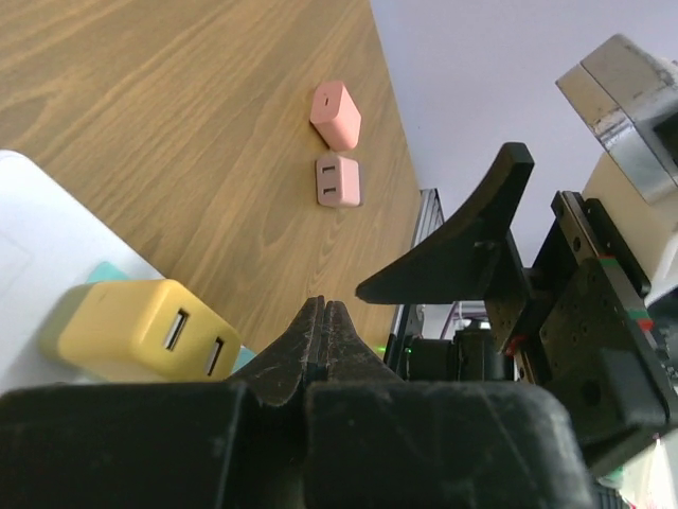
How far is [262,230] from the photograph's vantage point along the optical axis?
282mm

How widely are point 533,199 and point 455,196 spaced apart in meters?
0.128

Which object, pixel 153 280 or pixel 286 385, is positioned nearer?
pixel 286 385

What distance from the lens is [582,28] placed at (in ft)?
1.595

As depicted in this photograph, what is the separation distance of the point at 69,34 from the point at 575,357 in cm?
23.4

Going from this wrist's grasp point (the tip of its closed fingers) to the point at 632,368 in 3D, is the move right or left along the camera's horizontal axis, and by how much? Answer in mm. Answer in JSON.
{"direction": "right", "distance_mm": 87}

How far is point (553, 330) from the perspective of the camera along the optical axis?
16.9 cm

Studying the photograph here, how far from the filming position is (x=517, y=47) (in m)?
0.518

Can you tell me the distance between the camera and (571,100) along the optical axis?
13.3cm

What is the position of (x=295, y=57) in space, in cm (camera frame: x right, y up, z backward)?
(-3.7, 16.1, -32.8)

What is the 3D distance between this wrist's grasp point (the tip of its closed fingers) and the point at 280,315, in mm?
155

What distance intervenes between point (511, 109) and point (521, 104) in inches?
0.59

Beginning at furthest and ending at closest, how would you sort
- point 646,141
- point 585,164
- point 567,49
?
point 585,164 → point 567,49 → point 646,141

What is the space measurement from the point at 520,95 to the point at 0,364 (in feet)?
2.017

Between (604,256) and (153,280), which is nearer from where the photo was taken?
(153,280)

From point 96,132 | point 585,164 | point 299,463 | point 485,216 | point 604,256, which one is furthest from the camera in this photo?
point 585,164

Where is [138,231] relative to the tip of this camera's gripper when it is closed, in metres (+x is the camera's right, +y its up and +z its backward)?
(-0.089, 0.030, -0.043)

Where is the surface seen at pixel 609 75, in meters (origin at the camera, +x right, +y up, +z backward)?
(0.081, 0.056, -0.124)

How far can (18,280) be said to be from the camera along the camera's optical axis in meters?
0.120

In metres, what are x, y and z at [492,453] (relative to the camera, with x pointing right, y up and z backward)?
(0.011, -0.014, -0.031)

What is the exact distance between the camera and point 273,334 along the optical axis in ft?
0.952

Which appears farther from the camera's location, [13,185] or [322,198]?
[322,198]

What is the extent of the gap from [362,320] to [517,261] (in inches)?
9.83

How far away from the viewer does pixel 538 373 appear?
196mm

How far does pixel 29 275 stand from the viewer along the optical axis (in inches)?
4.83

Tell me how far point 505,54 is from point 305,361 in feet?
1.857

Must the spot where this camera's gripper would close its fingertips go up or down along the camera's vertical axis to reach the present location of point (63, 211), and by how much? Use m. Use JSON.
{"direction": "up", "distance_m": 0.032}
